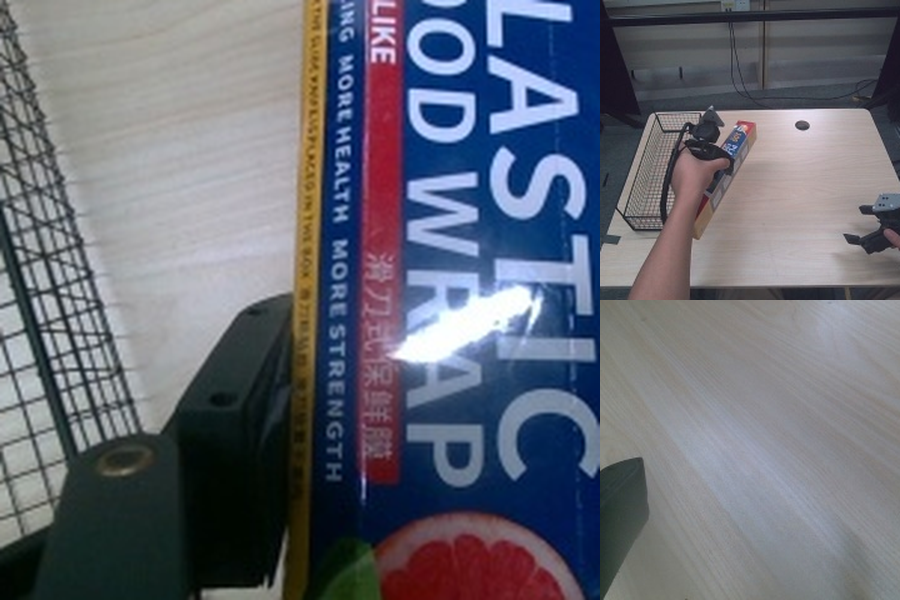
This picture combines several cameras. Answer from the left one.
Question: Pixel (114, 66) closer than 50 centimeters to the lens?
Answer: Yes

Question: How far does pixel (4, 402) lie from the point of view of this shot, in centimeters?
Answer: 26.9 centimeters

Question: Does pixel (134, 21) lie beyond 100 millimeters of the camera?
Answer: Yes

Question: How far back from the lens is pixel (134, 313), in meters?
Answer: 0.269 meters

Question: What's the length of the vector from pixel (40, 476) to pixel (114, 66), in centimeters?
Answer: 16.5 centimeters

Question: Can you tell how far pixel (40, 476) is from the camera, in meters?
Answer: 0.267 meters

